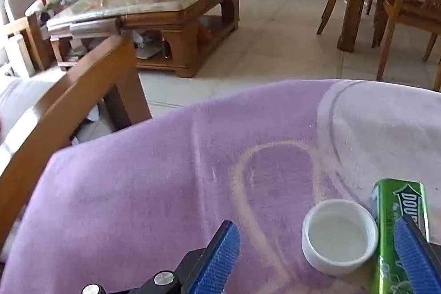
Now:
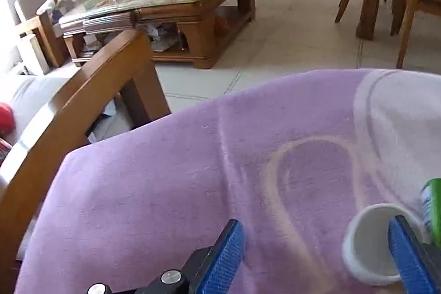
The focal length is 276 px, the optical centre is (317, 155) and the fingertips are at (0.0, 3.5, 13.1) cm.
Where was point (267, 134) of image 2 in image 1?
[237, 138]
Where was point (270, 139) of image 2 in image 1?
[239, 142]
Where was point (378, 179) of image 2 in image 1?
[337, 180]
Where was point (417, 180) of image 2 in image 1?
[371, 181]
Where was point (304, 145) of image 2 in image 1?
[269, 148]
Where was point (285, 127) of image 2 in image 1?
[254, 132]
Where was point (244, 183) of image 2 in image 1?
[213, 182]
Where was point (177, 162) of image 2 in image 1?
[155, 162]
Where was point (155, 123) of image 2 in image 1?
[136, 127]
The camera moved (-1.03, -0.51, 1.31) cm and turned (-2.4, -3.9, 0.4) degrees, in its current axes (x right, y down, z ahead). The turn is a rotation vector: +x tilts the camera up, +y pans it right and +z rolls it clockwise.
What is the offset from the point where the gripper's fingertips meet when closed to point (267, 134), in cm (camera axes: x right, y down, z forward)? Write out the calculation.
Same point in image 1: (237, 138)
Lens distortion: too large to triangulate
Estimated depth: about 15.6 cm
Right of the camera = (x - centre x) * depth / focal length = (267 - 317) * 15.6 / 276 = -2.8 cm
Down from the camera = (y - centre y) * depth / focal length = (134 - 155) * 15.6 / 276 = -1.2 cm
From the fingertips = (right, down, depth) - fingertips = (-2.8, -1.2, 15.6) - (0.0, 3.5, 13.1) = (-2.8, -4.7, 2.5) cm
Is that point where the fingertips would close? no
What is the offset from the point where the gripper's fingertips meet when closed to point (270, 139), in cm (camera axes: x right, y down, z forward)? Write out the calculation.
Same point in image 1: (239, 142)
Lens distortion: too large to triangulate
Estimated depth: about 15.4 cm
Right of the camera = (x - centre x) * depth / focal length = (270 - 317) * 15.4 / 276 = -2.6 cm
Down from the camera = (y - centre y) * depth / focal length = (139 - 155) * 15.4 / 276 = -0.9 cm
From the fingertips = (right, down, depth) - fingertips = (-2.6, -0.9, 15.4) - (0.0, 3.5, 13.1) = (-2.6, -4.4, 2.3) cm
Is that point where the fingertips would close? no
